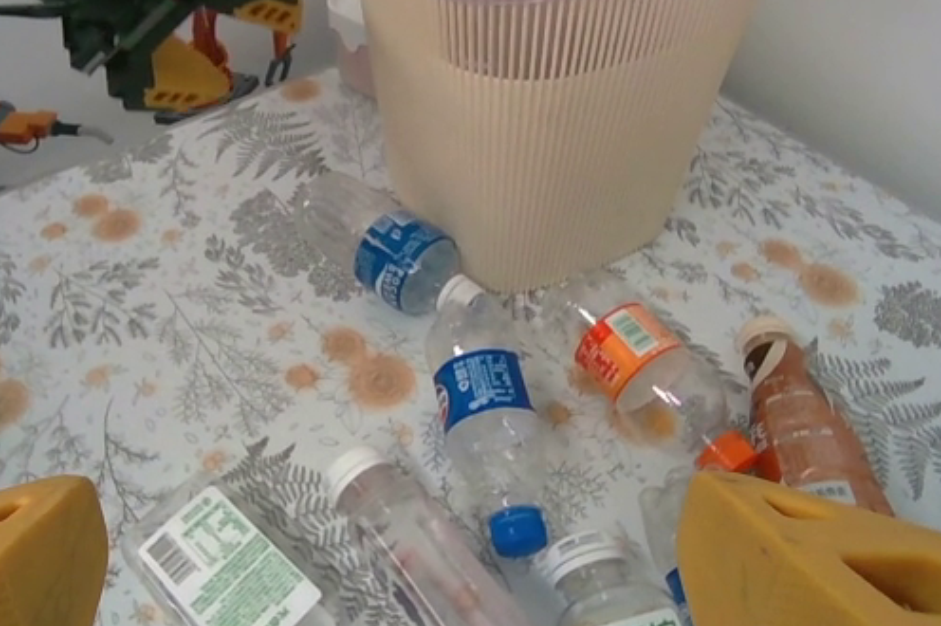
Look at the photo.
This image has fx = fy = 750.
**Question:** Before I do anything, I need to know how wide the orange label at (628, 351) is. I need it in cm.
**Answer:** 5.2 centimeters

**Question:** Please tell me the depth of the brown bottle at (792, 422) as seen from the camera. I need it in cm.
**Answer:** 42.0 centimeters

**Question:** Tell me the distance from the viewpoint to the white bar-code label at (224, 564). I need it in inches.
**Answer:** 15.5 inches

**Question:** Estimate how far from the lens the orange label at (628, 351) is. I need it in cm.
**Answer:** 45.3 centimeters

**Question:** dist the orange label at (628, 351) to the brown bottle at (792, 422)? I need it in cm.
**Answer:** 9.5 centimeters

